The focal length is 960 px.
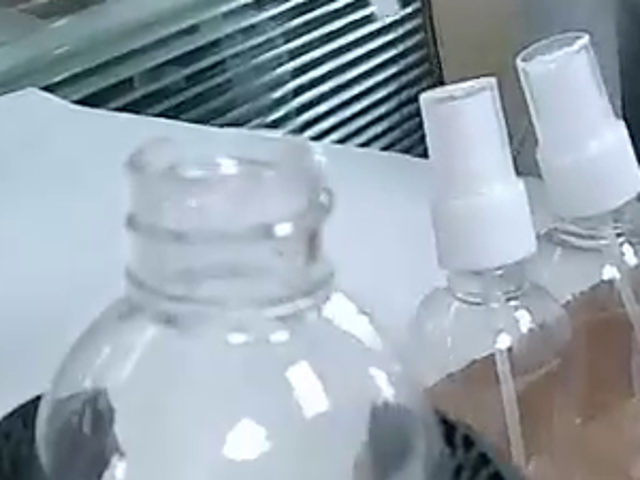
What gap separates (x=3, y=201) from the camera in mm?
580

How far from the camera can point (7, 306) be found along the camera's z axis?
0.461 meters

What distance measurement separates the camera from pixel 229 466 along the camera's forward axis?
94 millimetres

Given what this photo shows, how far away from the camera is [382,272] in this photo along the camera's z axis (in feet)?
1.619

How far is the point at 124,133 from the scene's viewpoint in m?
0.665

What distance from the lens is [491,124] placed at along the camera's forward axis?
0.226 metres

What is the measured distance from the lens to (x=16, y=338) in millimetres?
433

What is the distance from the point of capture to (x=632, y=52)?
1.740 ft

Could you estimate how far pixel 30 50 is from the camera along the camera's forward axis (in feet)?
2.761
